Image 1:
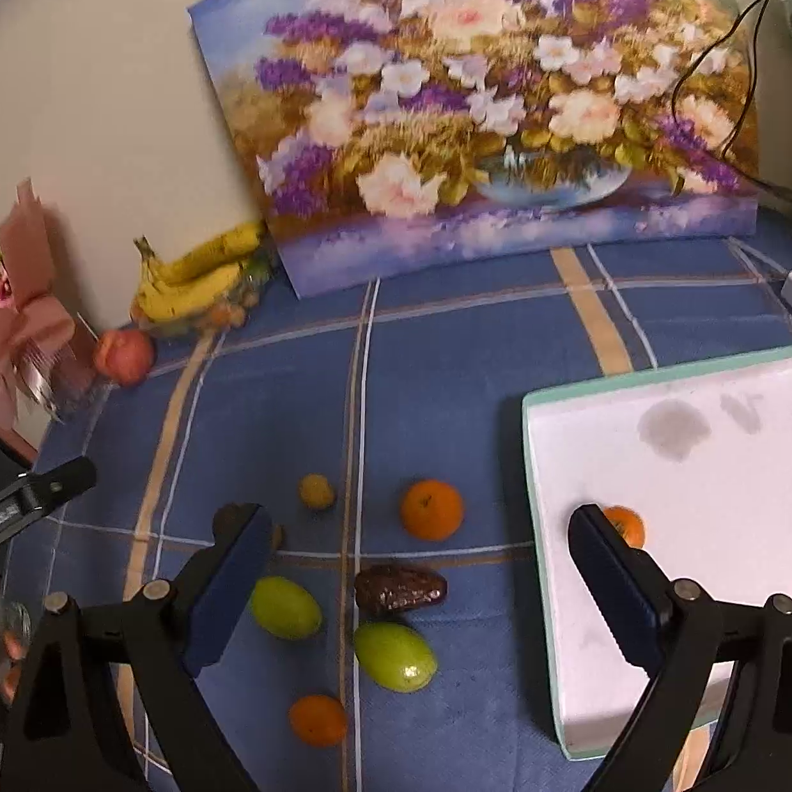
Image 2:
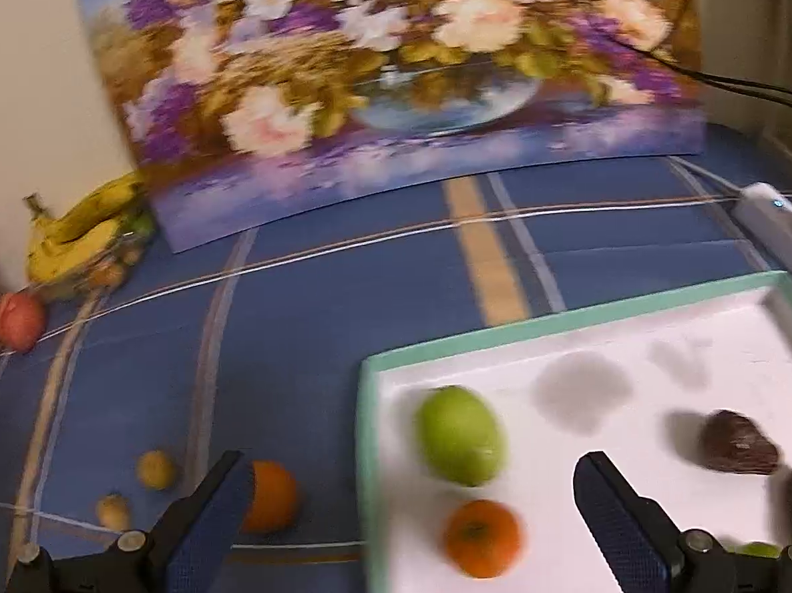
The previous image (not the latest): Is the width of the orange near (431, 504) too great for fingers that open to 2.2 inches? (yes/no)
no

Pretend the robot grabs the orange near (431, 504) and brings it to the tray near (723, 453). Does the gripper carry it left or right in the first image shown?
right

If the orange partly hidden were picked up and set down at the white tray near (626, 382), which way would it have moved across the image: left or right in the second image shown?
right

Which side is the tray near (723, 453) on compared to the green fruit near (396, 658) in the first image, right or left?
right

